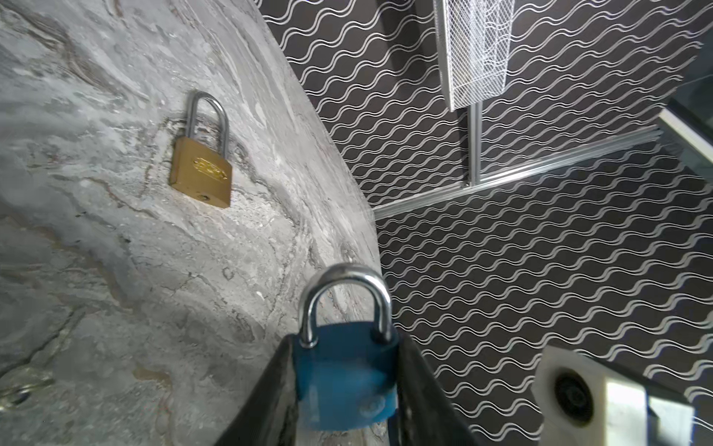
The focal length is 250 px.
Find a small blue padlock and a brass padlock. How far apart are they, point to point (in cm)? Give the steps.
Small blue padlock: at (345, 358), depth: about 8.3 cm
Brass padlock: at (201, 169), depth: about 22.7 cm
Difference in the image plane: about 15.6 cm
Depth difference = 22.7 - 8.3 = 14.4 cm
Distance = sqrt(difference in the image plane^2 + depth difference^2) = sqrt(15.6^2 + 14.4^2) = 21.2 cm
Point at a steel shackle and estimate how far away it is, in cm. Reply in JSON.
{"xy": [342, 273], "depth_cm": 7.9}
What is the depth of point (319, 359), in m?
0.082
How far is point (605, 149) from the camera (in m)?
0.814
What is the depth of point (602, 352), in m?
0.586
